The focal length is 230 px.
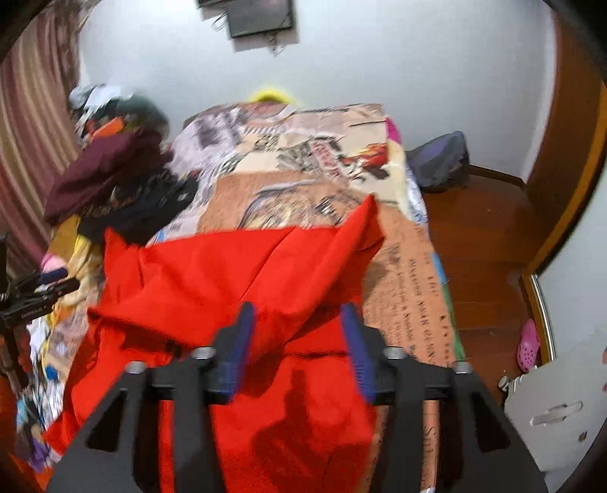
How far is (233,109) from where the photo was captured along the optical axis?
724 millimetres

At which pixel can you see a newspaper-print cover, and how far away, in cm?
(304,159), 55.7 cm

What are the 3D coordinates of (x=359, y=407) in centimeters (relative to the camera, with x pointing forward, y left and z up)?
(15.3, -5.2, -12.6)

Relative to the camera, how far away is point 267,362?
18.5cm

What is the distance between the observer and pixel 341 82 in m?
1.13

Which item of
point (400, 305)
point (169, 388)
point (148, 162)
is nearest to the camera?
point (169, 388)

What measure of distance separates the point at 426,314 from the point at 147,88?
205.9 centimetres

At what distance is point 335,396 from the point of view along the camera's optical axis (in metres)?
0.16

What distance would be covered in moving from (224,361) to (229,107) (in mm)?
899

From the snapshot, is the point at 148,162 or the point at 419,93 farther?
the point at 419,93

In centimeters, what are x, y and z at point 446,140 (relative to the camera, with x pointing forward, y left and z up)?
(104.9, -88.4, 64.7)

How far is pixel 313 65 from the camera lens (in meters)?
1.07

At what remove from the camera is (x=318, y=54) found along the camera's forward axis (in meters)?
1.00

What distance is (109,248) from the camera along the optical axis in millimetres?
309

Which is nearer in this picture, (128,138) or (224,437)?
(224,437)

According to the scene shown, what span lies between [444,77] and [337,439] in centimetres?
169.0

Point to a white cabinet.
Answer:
(558, 413)

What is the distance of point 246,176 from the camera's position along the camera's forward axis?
43.1 cm

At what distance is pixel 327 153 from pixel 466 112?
1.31 meters
